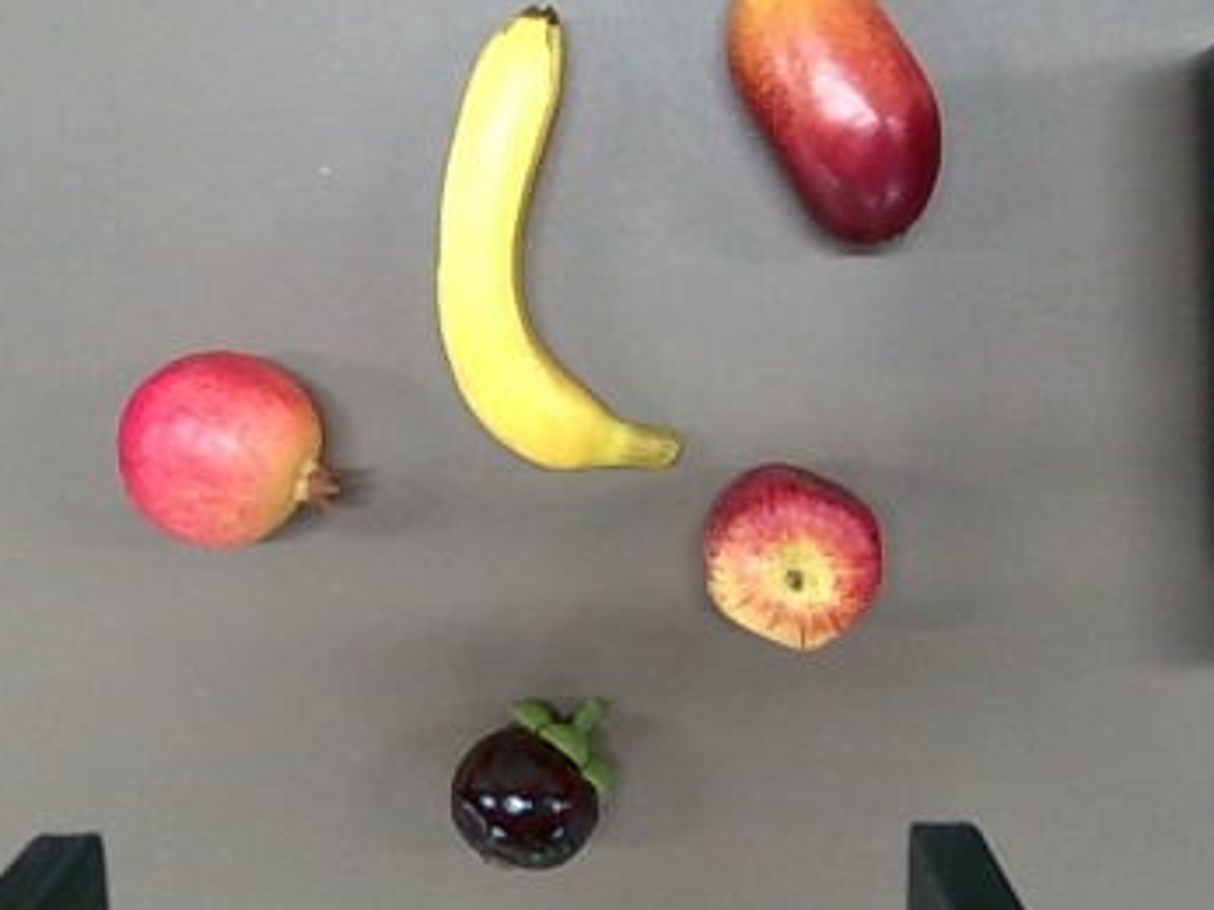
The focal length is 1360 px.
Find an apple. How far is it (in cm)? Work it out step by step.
Position in the image: (795, 551)
Endpoints: (706, 521), (877, 594)
Apparent size = √((877 - 706)² + (594 - 521)²) = 186 px
Physical size ≈ 7.0 cm
Depth = focal length · physical size / apparent size = 1360 · 7.0 / 186 = 51.2 cm
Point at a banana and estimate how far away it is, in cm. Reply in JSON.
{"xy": [502, 250], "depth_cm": 53.5}
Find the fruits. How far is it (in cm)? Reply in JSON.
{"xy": [523, 799], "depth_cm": 53.9}
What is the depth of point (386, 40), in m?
0.552
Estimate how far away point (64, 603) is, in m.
0.591
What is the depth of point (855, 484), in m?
0.568
